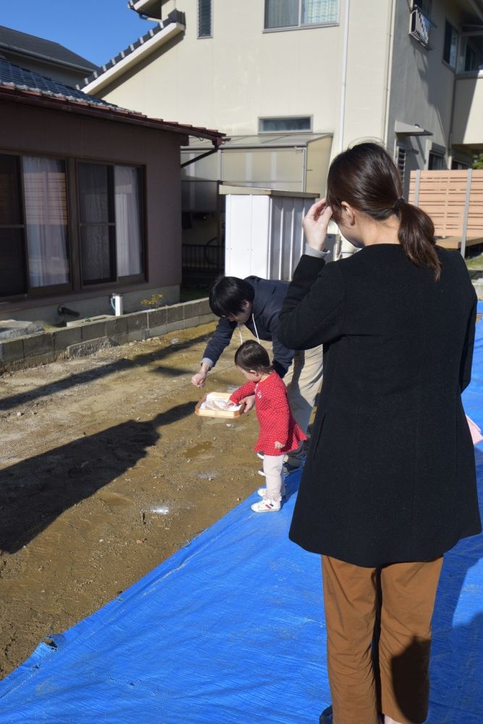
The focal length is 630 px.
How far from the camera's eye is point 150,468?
473 cm

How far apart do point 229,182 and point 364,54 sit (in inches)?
144

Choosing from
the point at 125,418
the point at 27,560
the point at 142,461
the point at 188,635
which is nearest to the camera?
the point at 188,635

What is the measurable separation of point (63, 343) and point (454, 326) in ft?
20.9

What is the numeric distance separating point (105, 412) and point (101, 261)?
3829 mm

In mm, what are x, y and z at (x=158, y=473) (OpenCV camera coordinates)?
(-614, 820, 4641)

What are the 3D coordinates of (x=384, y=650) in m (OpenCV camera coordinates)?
(0.41, 0.83, 1.82)

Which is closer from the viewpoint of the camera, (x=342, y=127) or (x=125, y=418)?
(x=125, y=418)

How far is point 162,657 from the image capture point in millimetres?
2439

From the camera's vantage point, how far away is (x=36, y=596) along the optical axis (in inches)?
125

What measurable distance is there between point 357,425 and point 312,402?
2804mm

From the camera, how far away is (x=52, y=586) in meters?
3.26

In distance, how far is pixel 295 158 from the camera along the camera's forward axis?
1245 centimetres

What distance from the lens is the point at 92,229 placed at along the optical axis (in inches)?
350

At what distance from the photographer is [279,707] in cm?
216

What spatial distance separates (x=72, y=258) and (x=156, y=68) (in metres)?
8.39

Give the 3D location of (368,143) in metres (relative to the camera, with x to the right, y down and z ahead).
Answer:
(0.34, -0.59, 1.70)

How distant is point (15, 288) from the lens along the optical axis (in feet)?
25.7

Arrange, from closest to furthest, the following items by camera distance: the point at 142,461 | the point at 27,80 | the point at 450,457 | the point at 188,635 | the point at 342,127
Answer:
the point at 450,457
the point at 188,635
the point at 142,461
the point at 27,80
the point at 342,127

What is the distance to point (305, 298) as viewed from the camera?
66.9 inches

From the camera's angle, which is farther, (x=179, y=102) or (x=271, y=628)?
(x=179, y=102)

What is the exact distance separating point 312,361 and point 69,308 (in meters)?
5.02

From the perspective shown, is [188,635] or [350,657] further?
[188,635]
